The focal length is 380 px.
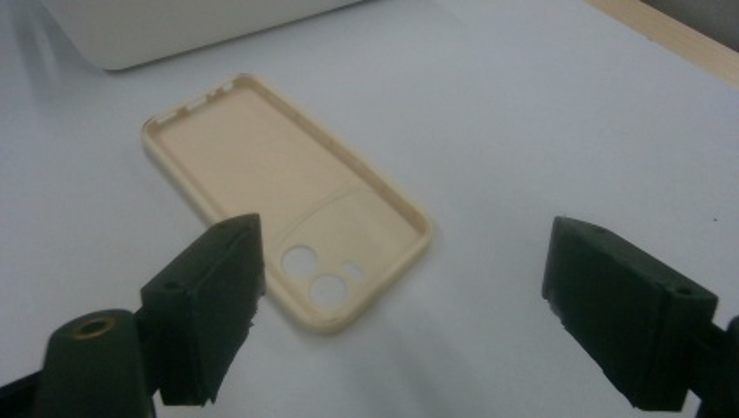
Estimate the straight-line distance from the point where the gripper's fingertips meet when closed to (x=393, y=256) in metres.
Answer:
0.077

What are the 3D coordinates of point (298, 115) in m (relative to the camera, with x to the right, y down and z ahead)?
(-0.043, -0.058, 0.235)

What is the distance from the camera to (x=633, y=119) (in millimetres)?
244

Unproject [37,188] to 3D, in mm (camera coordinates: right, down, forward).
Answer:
(-177, -11, 201)

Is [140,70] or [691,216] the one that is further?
[140,70]

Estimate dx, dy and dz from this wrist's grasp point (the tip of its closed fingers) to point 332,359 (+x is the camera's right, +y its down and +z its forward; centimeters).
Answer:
(-2.4, 5.7, 4.8)

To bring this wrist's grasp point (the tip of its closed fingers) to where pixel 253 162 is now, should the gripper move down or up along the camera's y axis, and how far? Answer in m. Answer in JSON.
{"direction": "up", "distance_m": 0.033}

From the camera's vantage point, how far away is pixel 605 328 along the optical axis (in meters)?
0.078

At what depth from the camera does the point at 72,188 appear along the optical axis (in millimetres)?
202

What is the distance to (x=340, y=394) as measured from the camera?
0.503ft

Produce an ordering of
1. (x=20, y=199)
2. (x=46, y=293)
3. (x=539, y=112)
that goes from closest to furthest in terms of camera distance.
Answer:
(x=46, y=293) < (x=20, y=199) < (x=539, y=112)

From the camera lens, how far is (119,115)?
232mm

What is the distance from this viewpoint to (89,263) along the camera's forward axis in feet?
0.589

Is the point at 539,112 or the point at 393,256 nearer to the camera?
the point at 393,256

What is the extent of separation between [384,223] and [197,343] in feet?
0.454

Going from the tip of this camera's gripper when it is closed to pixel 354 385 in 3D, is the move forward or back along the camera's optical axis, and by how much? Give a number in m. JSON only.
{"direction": "forward", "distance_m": 0.043}

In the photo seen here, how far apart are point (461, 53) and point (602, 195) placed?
0.142 metres

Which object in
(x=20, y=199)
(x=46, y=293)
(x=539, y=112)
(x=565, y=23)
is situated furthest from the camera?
(x=565, y=23)

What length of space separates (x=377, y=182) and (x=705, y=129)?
21.3cm

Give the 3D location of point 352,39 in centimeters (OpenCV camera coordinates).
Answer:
(-1.2, -12.7, 28.4)

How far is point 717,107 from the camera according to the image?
0.250 meters

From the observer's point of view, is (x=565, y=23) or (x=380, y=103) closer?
(x=380, y=103)

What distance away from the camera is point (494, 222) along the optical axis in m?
0.200

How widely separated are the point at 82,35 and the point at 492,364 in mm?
292

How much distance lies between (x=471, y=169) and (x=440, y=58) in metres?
0.103

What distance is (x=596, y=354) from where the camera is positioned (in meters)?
0.081

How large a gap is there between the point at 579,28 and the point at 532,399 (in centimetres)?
28.3
